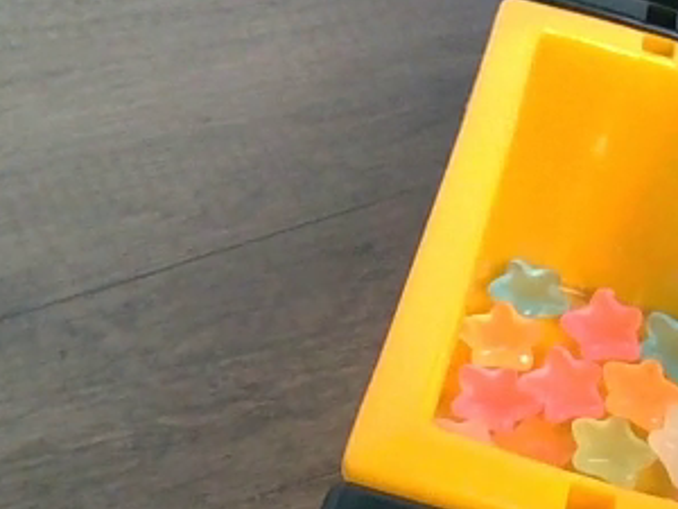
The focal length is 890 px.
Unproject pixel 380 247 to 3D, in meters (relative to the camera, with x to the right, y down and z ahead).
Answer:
(0.012, -0.002, 0.250)

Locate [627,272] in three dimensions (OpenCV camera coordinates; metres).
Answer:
(0.077, 0.005, 0.230)

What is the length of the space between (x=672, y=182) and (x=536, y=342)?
2.04 inches

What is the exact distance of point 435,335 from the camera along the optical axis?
136mm

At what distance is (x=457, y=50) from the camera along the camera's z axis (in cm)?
30.9

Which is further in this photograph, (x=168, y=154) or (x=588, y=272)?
(x=168, y=154)

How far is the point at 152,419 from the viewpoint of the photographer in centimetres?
21.1

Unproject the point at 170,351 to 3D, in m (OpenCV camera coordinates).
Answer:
(-0.041, 0.024, 0.224)

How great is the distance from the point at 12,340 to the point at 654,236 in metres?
0.160

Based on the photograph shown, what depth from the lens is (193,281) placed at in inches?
9.38

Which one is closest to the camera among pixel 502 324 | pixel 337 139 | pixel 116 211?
pixel 502 324

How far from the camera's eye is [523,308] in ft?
0.751

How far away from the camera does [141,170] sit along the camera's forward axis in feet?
0.859

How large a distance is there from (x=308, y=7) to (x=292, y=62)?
0.029 meters

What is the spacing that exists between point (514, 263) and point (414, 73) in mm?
89

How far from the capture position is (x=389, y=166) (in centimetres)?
27.1

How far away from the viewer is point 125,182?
0.847 feet

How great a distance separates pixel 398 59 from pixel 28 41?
114 mm

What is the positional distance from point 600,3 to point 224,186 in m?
0.116

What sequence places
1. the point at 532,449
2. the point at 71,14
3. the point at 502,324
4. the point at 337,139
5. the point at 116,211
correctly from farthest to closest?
the point at 71,14 > the point at 337,139 > the point at 116,211 > the point at 502,324 > the point at 532,449

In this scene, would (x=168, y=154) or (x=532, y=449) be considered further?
(x=168, y=154)

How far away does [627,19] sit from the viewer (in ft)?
0.633
